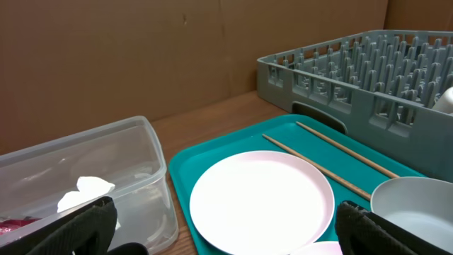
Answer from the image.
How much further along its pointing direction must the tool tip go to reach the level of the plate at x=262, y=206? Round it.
16 centimeters.
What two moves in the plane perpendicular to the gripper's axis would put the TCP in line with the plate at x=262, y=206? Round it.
5 centimeters right and 16 centimeters down.
